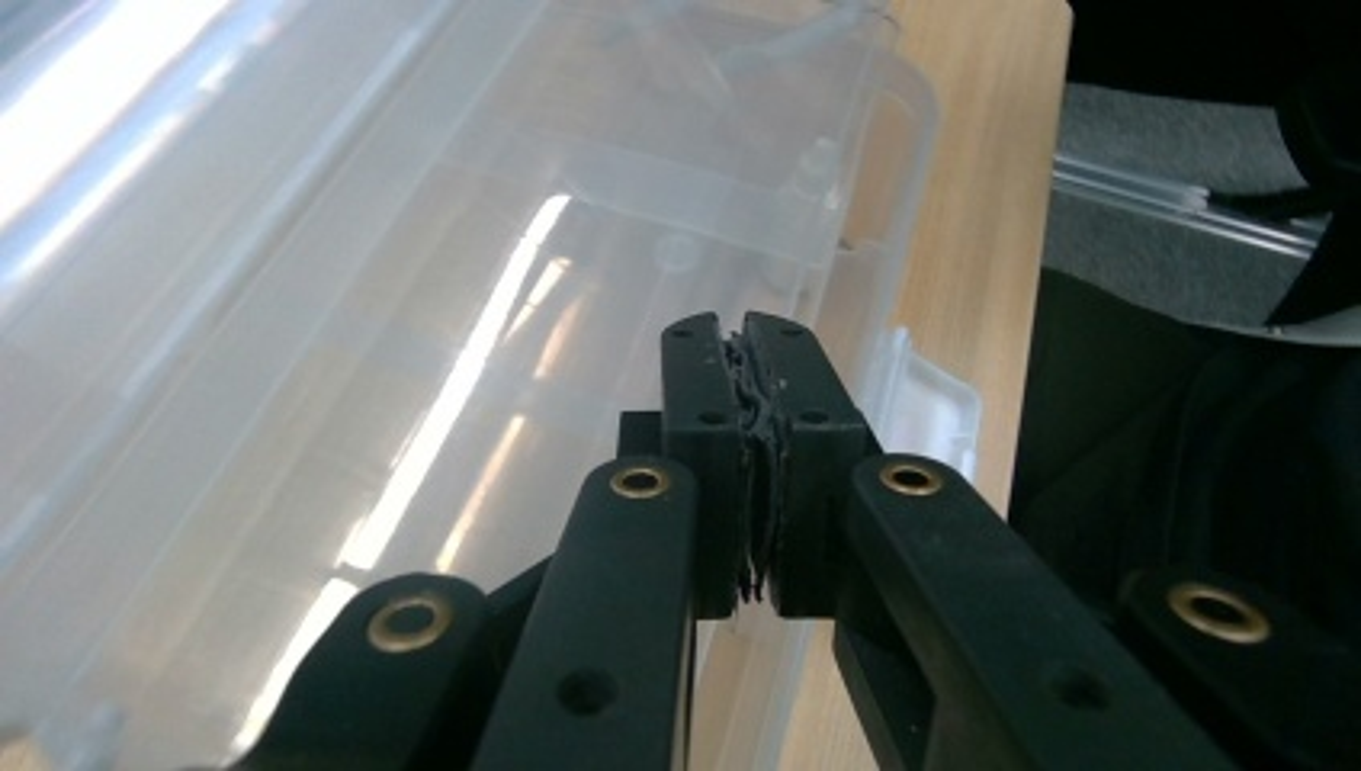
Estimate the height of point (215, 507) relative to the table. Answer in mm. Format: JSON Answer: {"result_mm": 16}
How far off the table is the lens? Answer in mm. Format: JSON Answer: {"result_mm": 295}
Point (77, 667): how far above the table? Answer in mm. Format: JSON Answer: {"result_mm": 15}
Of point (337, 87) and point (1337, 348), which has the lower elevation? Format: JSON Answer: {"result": "point (1337, 348)"}
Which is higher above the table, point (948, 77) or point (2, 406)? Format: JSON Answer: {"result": "point (2, 406)"}
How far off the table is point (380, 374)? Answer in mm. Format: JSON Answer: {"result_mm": 15}
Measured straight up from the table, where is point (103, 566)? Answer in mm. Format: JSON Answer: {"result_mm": 16}
